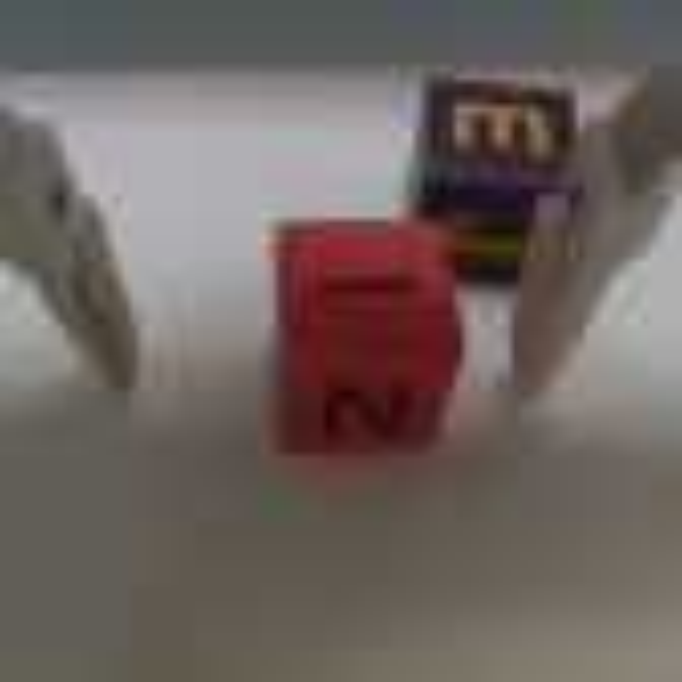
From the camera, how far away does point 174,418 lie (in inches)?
7.27

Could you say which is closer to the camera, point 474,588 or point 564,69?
point 474,588

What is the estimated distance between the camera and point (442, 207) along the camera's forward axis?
0.639ft

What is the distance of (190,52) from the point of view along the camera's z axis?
0.250 metres

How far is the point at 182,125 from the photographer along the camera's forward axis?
0.234 metres

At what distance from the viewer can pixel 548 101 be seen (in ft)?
0.666

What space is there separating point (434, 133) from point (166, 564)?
0.109 m

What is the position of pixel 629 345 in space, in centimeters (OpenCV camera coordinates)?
(6.8, 0.1, 20.8)

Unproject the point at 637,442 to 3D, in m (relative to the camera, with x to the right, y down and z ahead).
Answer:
(0.065, 0.023, 0.193)

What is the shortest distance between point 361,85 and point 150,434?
0.126 meters

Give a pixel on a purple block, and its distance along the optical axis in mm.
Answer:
[491,166], 190 mm

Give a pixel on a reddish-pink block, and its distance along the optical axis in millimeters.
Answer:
(377, 336), 157 millimeters

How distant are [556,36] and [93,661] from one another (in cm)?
22.2

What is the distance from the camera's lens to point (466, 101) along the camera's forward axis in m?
0.201

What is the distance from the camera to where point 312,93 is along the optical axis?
247 millimetres

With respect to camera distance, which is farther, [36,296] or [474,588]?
[36,296]

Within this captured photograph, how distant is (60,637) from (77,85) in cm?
15.0

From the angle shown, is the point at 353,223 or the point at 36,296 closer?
the point at 353,223

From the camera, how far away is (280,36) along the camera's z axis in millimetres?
259
